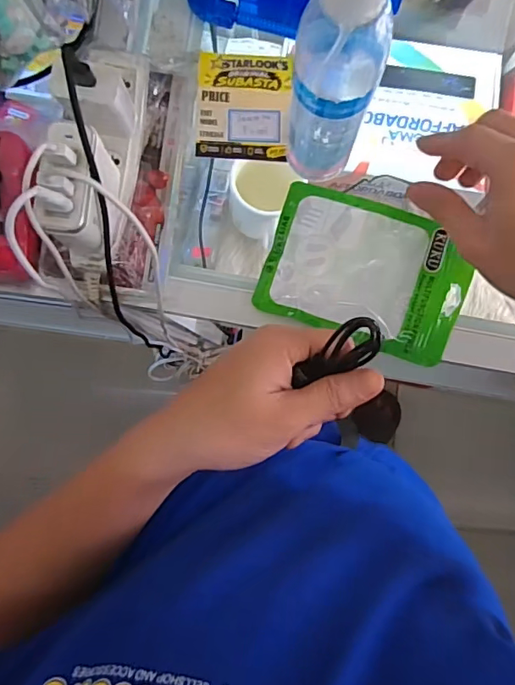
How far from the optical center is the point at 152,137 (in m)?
0.37

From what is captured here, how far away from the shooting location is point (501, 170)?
0.27 meters

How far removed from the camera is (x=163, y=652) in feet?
0.71

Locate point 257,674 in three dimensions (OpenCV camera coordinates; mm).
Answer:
(0, 137, 205)

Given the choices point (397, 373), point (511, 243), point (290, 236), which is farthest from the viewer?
point (397, 373)

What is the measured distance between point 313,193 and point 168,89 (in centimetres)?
13.3

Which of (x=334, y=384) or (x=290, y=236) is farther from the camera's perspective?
(x=290, y=236)

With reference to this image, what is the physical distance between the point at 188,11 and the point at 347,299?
0.832 feet

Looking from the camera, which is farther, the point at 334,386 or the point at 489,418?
the point at 489,418

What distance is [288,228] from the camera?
0.37 metres

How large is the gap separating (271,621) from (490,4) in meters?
0.72

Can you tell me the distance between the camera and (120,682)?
19.8 cm

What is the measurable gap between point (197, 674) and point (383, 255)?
280mm

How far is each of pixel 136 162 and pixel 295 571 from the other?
28.9cm

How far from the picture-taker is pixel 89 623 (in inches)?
9.69

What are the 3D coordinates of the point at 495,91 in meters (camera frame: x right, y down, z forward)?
(0.283, -0.298, 0.593)

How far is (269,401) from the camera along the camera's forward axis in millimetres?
271

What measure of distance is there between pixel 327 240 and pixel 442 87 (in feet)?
1.23

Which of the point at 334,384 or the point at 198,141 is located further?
the point at 198,141

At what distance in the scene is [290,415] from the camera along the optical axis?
0.27m

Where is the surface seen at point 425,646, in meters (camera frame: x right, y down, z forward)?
(0.080, 0.145, 0.237)

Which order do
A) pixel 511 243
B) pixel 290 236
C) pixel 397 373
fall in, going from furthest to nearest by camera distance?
1. pixel 397 373
2. pixel 290 236
3. pixel 511 243

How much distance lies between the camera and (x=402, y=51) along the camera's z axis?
61.0 cm
